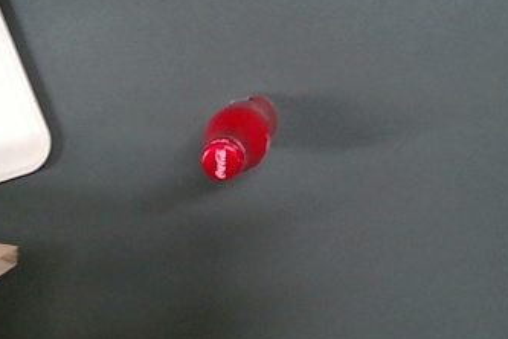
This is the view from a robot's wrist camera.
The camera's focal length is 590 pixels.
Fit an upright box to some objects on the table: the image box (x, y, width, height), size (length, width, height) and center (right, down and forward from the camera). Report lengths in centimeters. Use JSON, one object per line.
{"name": "red bottle", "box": [201, 96, 77, 84], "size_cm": [4.9, 4.3, 17.7], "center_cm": [-0.5, -3.6, 49.1]}

